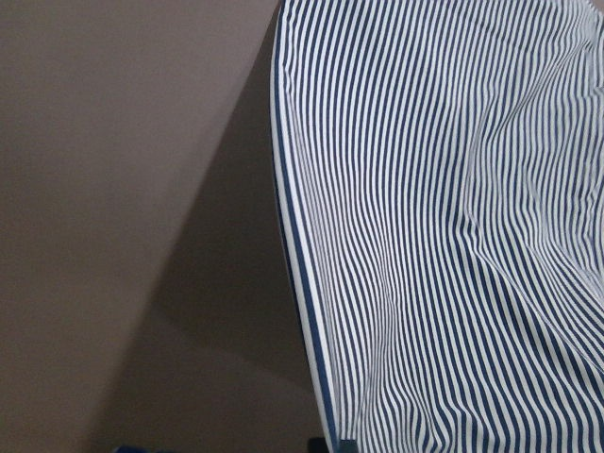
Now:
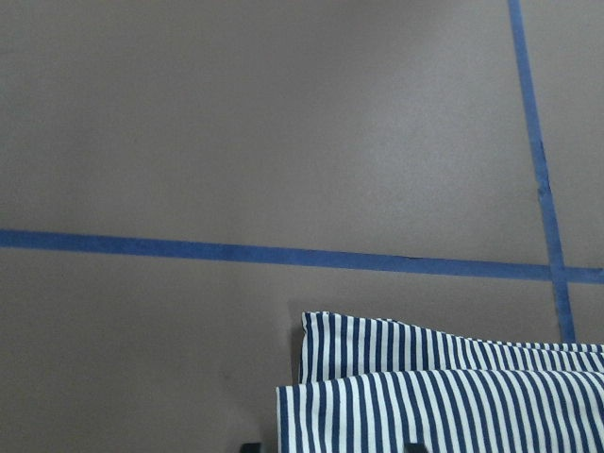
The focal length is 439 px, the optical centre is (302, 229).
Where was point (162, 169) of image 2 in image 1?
out of view
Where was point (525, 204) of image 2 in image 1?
out of view
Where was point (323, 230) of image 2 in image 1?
out of view
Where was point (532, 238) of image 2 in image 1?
out of view
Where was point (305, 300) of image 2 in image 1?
out of view
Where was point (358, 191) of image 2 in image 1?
out of view
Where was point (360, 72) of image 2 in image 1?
out of view
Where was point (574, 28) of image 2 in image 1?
out of view
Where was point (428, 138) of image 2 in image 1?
out of view
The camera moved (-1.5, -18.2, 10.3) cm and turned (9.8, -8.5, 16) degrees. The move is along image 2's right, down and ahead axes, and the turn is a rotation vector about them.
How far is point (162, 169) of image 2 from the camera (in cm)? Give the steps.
In image 1: out of view, so can't triangulate
Depth ≈ 26.3 cm
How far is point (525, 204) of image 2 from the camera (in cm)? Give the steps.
In image 1: out of view, so can't triangulate
Depth ≈ 28.4 cm
